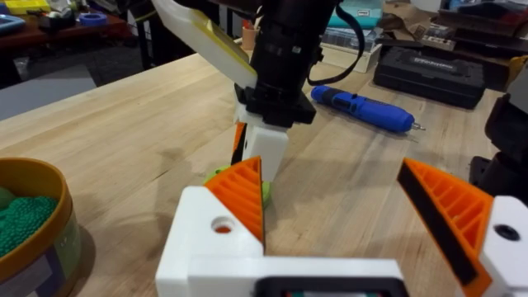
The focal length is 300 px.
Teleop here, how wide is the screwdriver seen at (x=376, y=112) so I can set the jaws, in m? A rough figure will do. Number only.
0.04
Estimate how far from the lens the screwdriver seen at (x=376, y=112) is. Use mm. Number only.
561
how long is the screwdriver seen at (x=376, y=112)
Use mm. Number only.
232
